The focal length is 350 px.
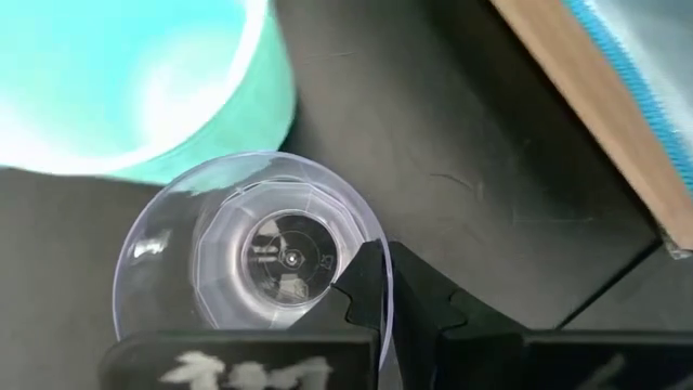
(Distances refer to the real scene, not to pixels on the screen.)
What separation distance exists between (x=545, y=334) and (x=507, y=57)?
173 mm

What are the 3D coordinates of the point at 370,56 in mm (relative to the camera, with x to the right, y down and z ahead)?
(11, -67, 169)

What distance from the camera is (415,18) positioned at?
171 millimetres

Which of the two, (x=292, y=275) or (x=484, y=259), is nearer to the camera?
(x=292, y=275)

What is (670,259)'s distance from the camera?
0.180 m

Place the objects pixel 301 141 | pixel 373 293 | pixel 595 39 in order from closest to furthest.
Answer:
pixel 373 293, pixel 595 39, pixel 301 141

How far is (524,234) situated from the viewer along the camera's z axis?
175 mm

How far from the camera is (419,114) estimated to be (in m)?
0.171

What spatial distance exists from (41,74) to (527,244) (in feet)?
0.698

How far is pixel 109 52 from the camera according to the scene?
14.3 cm

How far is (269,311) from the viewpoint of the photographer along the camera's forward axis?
14.0 centimetres

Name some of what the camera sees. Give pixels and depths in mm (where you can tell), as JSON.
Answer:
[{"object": "clear mug", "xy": [260, 255]}, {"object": "turquoise mug", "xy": [129, 75], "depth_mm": 151}]

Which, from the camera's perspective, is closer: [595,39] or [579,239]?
[595,39]

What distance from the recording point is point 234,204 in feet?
0.446

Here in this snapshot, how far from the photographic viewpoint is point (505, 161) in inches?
6.86

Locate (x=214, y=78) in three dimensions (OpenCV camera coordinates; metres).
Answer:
(-0.061, -0.053, 0.158)
